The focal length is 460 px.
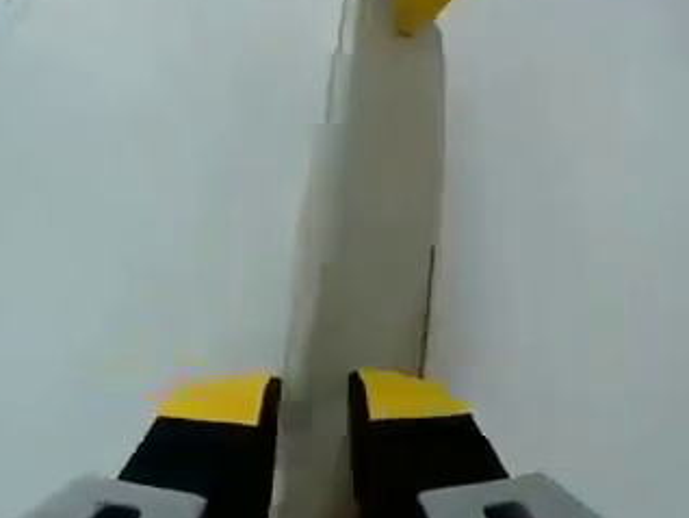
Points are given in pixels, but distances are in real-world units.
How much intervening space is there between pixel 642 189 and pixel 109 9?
0.34 m

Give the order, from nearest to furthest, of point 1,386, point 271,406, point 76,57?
point 271,406, point 1,386, point 76,57

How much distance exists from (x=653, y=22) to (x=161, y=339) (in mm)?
370

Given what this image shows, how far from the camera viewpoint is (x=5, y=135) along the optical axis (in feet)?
0.66

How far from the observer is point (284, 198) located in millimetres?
201

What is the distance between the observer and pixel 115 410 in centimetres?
17.2

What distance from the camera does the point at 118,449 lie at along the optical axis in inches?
6.57

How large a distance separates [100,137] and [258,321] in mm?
124

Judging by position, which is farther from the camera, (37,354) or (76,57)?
(76,57)

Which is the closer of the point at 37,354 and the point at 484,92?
the point at 37,354

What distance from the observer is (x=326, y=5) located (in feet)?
0.76

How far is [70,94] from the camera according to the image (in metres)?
0.21

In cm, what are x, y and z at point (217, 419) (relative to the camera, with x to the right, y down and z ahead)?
(-2.7, 3.6, 9.3)

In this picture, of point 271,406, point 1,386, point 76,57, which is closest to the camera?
point 271,406

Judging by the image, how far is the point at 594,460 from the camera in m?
0.17

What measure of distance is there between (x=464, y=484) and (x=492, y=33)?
9.44 inches

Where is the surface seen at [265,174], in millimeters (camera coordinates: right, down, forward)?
(-36, -38, 203)

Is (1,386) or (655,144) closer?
(1,386)

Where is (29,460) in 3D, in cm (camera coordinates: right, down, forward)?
(-14.0, 10.3, 16.0)

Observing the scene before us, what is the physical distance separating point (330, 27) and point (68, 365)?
0.22m

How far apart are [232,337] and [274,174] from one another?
0.246 ft

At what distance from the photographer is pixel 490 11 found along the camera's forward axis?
9.30 inches

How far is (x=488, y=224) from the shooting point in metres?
0.20
